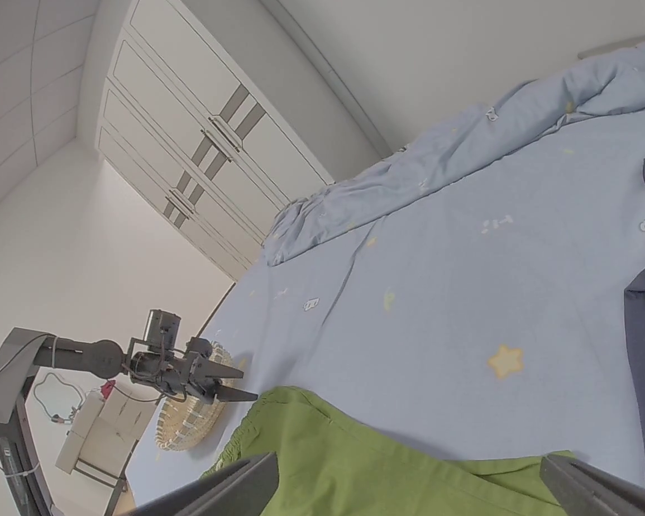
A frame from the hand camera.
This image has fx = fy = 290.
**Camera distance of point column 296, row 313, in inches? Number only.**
25.3

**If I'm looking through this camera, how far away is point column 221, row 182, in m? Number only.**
1.794

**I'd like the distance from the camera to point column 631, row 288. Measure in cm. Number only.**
15.9

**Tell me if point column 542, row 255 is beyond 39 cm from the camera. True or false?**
false

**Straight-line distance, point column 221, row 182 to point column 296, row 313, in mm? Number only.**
1404

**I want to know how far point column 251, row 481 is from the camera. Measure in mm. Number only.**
69

